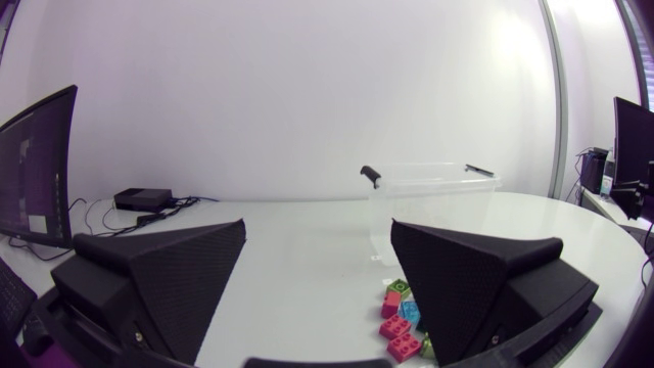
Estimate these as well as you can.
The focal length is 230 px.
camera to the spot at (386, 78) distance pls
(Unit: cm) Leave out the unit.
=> 75.2
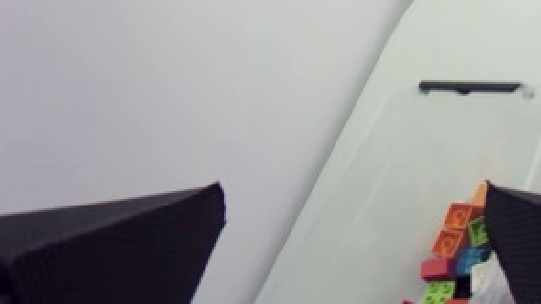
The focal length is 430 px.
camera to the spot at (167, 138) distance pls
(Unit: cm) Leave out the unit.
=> 58.4
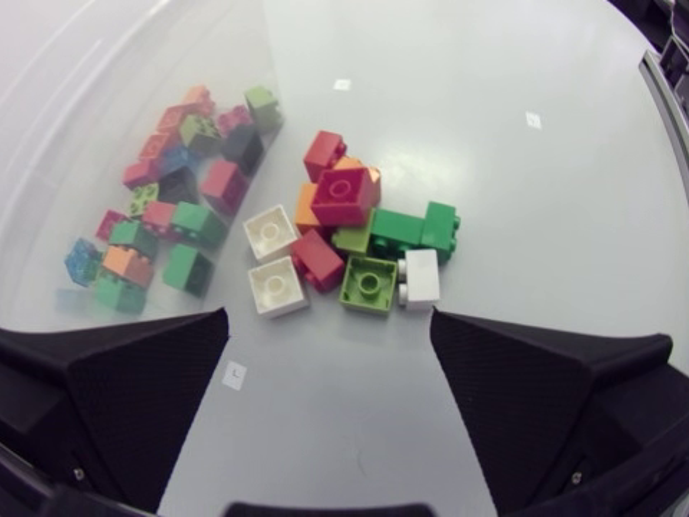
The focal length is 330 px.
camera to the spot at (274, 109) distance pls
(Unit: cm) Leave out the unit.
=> 26.2
